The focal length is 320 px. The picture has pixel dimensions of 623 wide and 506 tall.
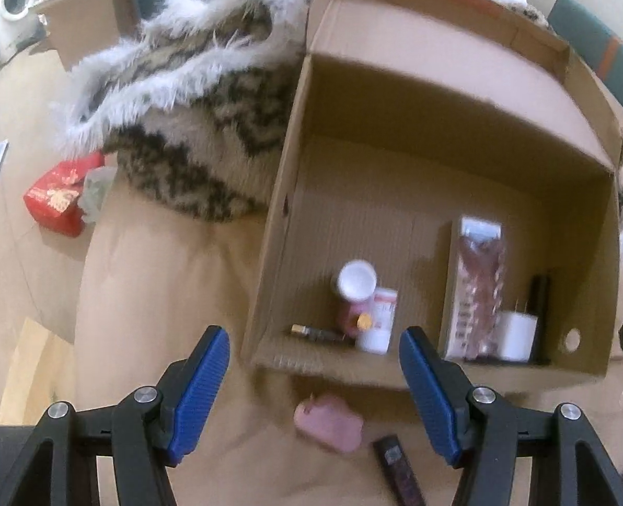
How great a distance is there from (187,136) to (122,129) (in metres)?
0.066

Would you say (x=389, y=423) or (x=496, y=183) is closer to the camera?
(x=389, y=423)

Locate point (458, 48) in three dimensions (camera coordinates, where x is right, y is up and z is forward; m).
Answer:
(0.126, 0.175, 0.216)

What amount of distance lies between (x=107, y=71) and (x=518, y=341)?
49.0cm

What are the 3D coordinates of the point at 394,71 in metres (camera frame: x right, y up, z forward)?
(0.052, 0.114, 0.175)

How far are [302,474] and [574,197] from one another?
0.351 meters

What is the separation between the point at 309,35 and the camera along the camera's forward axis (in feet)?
0.560

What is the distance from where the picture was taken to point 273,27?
0.218 m

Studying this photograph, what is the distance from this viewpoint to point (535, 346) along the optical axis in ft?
0.811

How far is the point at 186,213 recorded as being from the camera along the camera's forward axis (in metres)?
0.281

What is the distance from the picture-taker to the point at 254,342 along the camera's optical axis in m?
0.165

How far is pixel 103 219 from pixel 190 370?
0.266 meters

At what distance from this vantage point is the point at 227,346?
115mm

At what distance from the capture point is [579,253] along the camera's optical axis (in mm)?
229

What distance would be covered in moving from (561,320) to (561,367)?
0.047m

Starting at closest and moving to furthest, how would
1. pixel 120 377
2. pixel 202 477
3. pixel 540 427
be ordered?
pixel 540 427 < pixel 202 477 < pixel 120 377

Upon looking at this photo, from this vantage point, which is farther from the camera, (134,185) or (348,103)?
(134,185)

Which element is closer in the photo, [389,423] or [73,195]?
[389,423]

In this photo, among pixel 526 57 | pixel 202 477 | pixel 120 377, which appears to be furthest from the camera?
pixel 526 57

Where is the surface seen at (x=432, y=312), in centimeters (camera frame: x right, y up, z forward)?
(10.3, -5.2, 26.0)

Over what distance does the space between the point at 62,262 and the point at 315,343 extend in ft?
2.761

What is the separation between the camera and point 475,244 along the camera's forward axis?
0.242 metres

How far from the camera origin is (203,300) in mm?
248
